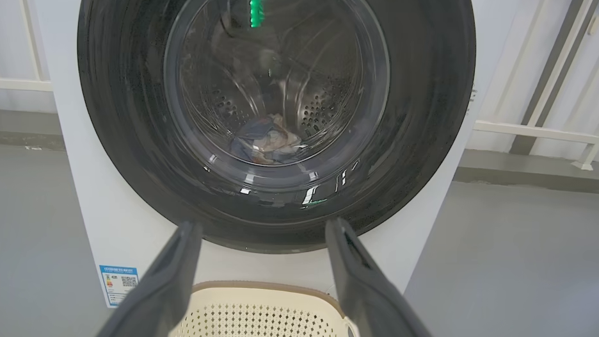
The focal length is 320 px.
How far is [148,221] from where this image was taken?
467mm

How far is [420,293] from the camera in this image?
72.4 centimetres

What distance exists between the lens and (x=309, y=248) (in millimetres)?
471

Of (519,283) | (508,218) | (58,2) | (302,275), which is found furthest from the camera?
(508,218)

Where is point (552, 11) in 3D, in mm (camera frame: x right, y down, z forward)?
(947, -590, 1207)

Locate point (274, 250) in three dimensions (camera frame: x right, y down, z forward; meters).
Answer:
(-0.038, 0.126, 0.470)

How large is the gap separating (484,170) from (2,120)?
1.883m

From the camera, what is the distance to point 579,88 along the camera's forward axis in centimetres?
131.5

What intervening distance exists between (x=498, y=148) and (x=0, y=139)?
2.031m

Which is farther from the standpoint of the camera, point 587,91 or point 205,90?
point 587,91

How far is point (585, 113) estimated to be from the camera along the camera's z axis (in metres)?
1.360

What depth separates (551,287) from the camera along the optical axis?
80.3cm

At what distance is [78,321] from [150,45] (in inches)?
20.86

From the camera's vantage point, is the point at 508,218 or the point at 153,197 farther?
the point at 508,218

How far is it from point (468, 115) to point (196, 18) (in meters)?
0.380

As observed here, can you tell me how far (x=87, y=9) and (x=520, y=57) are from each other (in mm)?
1479

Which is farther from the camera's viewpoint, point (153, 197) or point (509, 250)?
point (509, 250)

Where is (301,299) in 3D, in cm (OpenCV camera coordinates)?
(0.3, 22.4, 52.5)

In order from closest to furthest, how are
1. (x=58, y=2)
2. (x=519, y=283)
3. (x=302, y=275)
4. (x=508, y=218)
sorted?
1. (x=58, y=2)
2. (x=302, y=275)
3. (x=519, y=283)
4. (x=508, y=218)

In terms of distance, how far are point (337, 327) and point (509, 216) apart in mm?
920

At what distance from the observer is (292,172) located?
47.0cm

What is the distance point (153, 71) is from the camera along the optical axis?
0.373 m

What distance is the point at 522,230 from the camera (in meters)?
1.045
